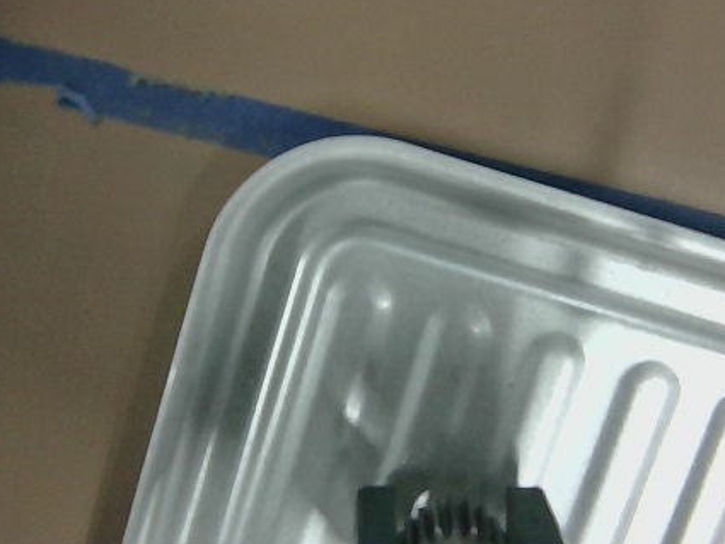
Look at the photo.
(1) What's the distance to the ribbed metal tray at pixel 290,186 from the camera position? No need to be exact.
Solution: 145 millimeters
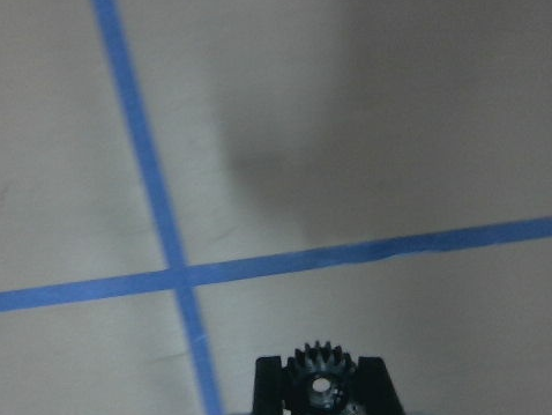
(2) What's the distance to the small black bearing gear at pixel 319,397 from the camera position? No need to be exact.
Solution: 142 millimeters
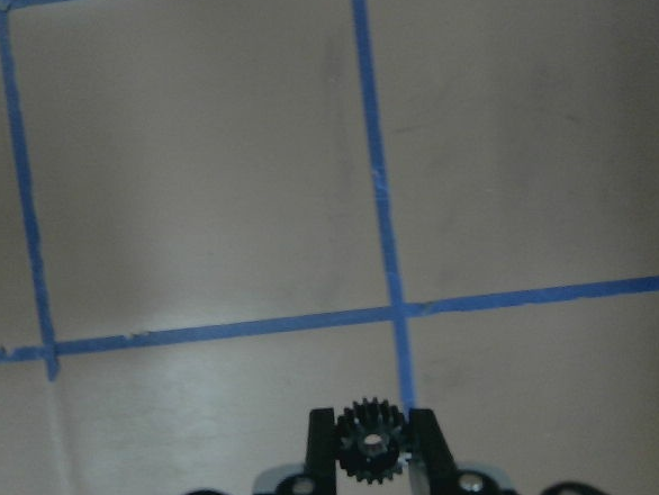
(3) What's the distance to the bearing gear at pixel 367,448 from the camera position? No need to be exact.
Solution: 134 millimeters
